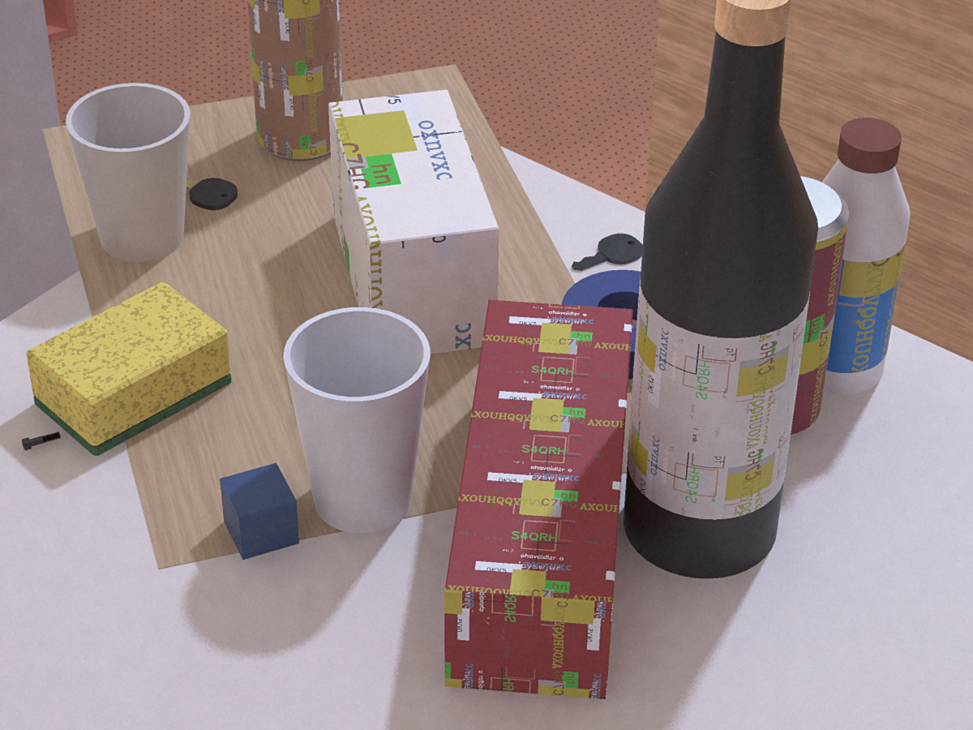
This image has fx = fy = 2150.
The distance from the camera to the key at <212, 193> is 126.5 centimeters.
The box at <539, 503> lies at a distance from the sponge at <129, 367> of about 24.2 centimeters.
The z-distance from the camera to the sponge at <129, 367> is 109.2 centimeters.
